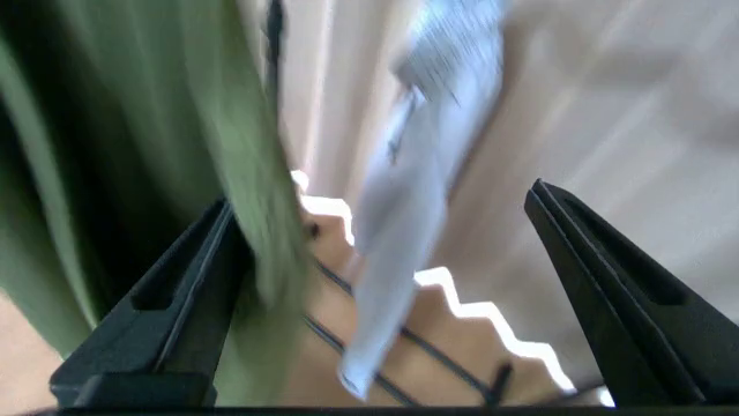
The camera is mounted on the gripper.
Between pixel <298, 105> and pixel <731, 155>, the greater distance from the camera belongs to pixel <298, 105>.
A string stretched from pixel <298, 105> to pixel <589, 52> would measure 0.696 m.
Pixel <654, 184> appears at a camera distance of 0.627 m.
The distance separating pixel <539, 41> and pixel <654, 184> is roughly 0.314 m.
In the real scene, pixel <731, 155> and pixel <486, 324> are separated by 0.780 m, point to point.
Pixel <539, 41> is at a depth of 0.581 m.
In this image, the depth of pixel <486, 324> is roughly 1.167 m.
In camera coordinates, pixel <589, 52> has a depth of 0.555 m.
